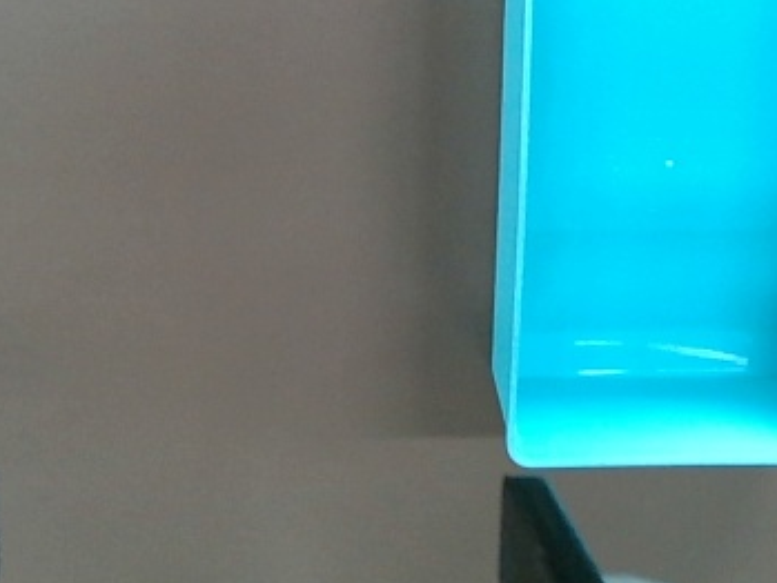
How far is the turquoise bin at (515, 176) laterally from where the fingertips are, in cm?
Right: 13.0 cm
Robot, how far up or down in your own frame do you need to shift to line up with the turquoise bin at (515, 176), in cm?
Up: 2.1 cm
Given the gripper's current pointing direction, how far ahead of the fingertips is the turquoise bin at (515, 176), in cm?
Approx. 33.3 cm
